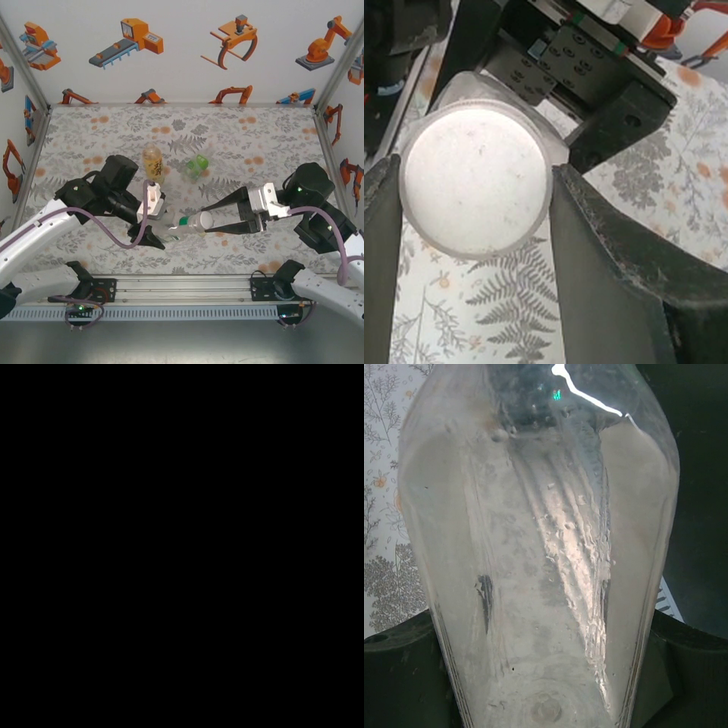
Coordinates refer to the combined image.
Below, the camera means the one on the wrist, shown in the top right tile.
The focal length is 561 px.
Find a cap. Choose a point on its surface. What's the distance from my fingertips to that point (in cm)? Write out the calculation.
Where the fingertips would meet: pixel (478, 175), depth ~ 14.9 cm
Cap: pixel (471, 178), depth ~ 13.8 cm
Ahead = object depth - fingertip depth = 13.8 - 14.9 = -1.1 cm
Right of the fingertips ~ -0.2 cm
Down from the fingertips ~ -0.1 cm
Straight-line distance = sqrt(ahead**2 + right**2 + down**2) = sqrt((-1.1)**2 + (-0.2)**2 + (-0.1)**2) = 1.1 cm
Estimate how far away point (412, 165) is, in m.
0.138
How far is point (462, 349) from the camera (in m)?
0.485
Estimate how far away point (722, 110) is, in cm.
82.4
